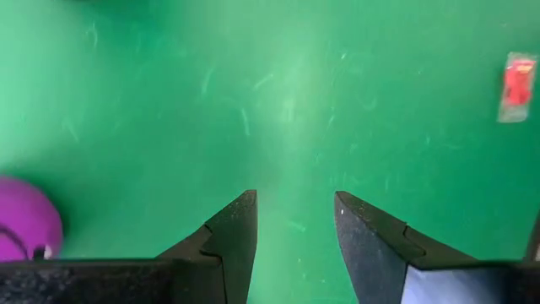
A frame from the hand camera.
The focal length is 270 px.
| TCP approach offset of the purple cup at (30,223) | 9 centimetres |
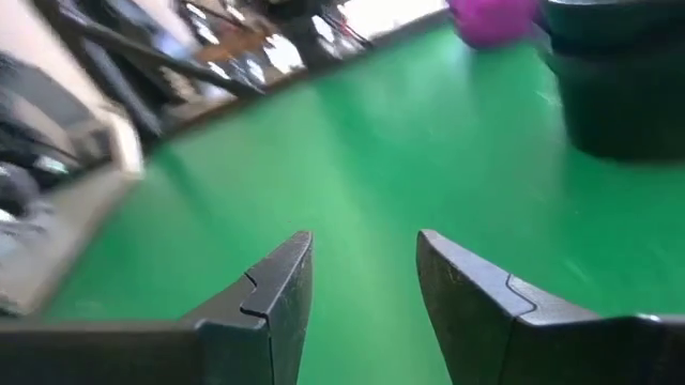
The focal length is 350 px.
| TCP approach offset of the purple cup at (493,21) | 38 centimetres |
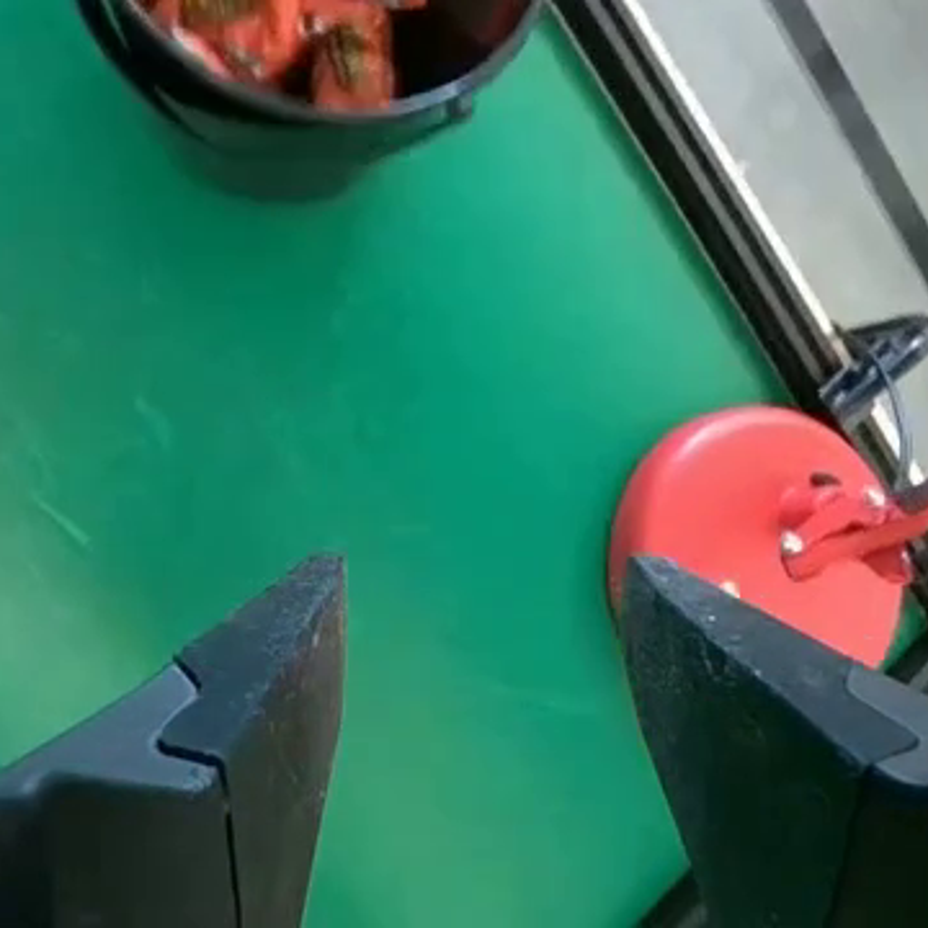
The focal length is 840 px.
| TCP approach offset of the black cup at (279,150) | 18 centimetres |
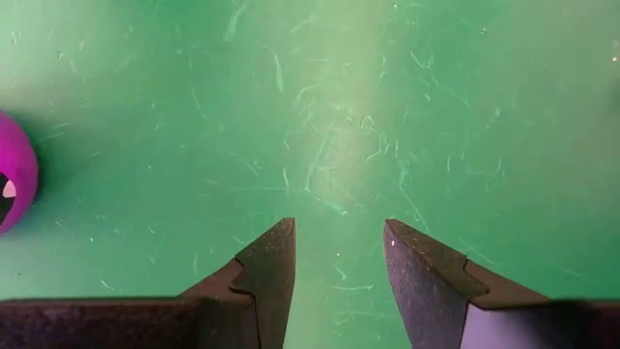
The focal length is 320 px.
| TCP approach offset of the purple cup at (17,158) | 11 centimetres |
